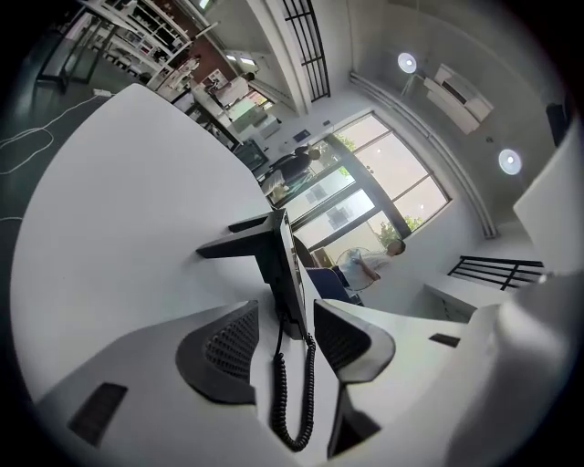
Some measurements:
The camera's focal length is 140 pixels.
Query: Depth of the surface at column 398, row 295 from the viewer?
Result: 8.0 ft
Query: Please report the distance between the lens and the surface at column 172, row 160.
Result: 0.6 ft
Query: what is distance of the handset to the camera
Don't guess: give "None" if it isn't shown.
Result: 0.5 ft
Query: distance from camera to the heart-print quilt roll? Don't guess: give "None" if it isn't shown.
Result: None
